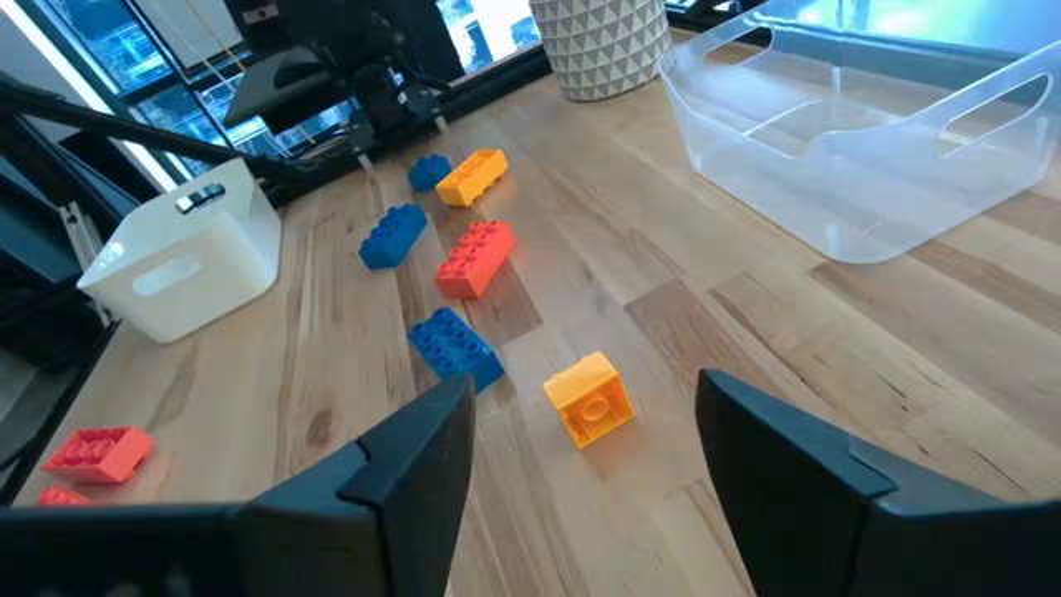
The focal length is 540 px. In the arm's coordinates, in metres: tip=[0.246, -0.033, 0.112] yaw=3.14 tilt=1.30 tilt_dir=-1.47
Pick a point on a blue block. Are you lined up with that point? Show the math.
Blue block: at (455, 350)
Spot straight below the gripper: below the image
Error right in the image ≈ -0.102 m
Error up in the image ≈ 0.154 m
Image right, in the arm's axes = (cos(yaw), sin(yaw)) = (cos(3.14), sin(3.14)) = (-1.000, 0.002)
Image up, in the arm's axes = (-sin(yaw), cos(yaw)) = (-0.002, -1.000)
Move = error right × image right + error up × image up = -0.102 × (-1.000, 0.002) + 0.154 × (-0.002, -1.000) = (0.102, -0.154) m
Goal = tip + move = (0.246, -0.033) + (0.102, -0.154) = (0.348, -0.187) m
Distance to move = √(0.102² + (-0.154)²) = 0.185 m
Lined up (within 0.02 m)? 0.185 ≥ 0.02, so no
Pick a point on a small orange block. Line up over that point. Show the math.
Small orange block: at (584, 388)
Spot straight below the gripper: below the image
Error right in the image ≈ -0.025 m
Error up in the image ≈ 0.093 m
Image right, in the arm's axes = (cos(yaw), sin(yaw)) = (cos(3.14), sin(3.14)) = (-1.000, 0.002)
Image up, in the arm's axes = (-sin(yaw), cos(yaw)) = (-0.002, -1.000)
Move = error right × image right + error up × image up = -0.025 × (-1.000, 0.002) + 0.093 × (-0.002, -1.000) = (0.025, -0.093) m
Goal = tip + move = (0.246, -0.033) + (0.025, -0.093) = (0.271, -0.126) m
Distance to move = √(0.025² + (-0.093)²) = 0.096 m
Lined up before the move (within 0.02 m)? 0.096 ≥ 0.02, so no
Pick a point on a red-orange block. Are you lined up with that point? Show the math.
Red-orange block: at (466, 272)
Spot straight below the gripper: below the image
Error right in the image ≈ -0.102 m
Error up in the image ≈ 0.231 m
Image right, in the arm's axes = (cos(yaw), sin(yaw)) = (cos(3.14), sin(3.14)) = (-1.000, 0.002)
Image up, in the arm's axes = (-sin(yaw), cos(yaw)) = (-0.002, -1.000)
Move = error right × image right + error up × image up = -0.102 × (-1.000, 0.002) + 0.231 × (-0.002, -1.000) = (0.102, -0.231) m
Goal = tip + move = (0.246, -0.033) + (0.102, -0.231) = (0.348, -0.264) m
Distance to move = √(0.102² + (-0.231)²) = 0.253 m
Lined up (within 0.02 m)? 0.253 ≥ 0.02, so no
